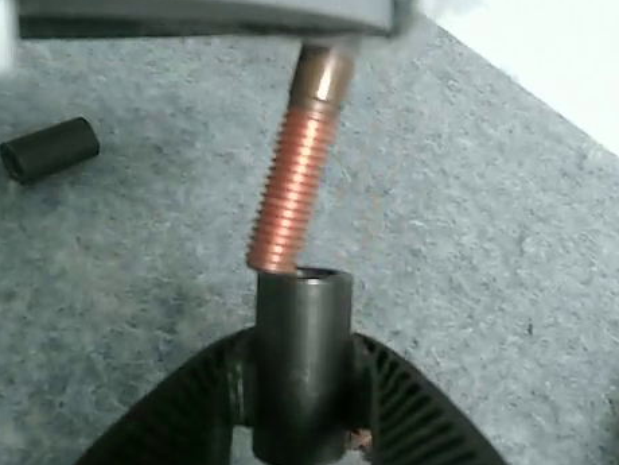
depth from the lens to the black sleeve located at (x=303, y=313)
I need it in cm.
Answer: 11.3cm from the camera.
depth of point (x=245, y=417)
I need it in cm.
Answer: 11.6cm from the camera.
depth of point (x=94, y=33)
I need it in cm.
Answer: 9.8cm from the camera.
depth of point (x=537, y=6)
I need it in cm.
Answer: 41.9cm from the camera.
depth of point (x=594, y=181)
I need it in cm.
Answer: 38.4cm from the camera.
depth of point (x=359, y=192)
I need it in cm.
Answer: 30.3cm from the camera.
